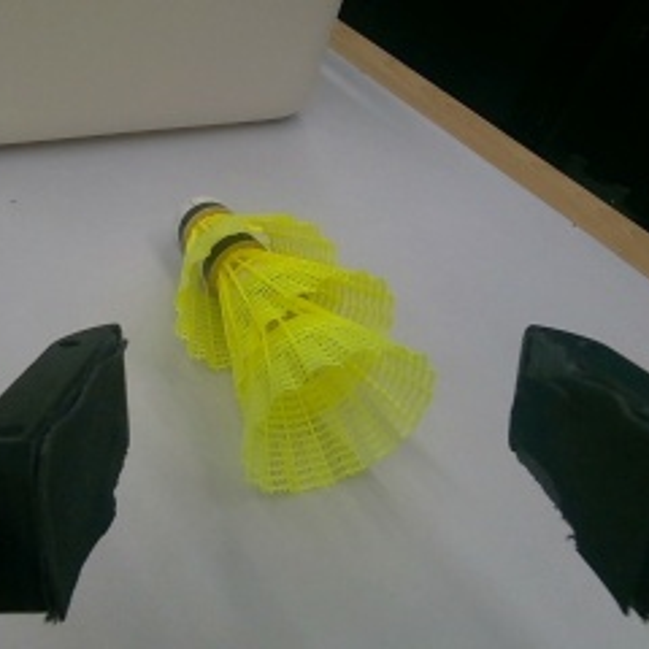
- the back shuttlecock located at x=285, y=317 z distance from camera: 18.9 cm
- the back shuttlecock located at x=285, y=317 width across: 7.0 cm
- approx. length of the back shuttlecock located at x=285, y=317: 10.4 cm
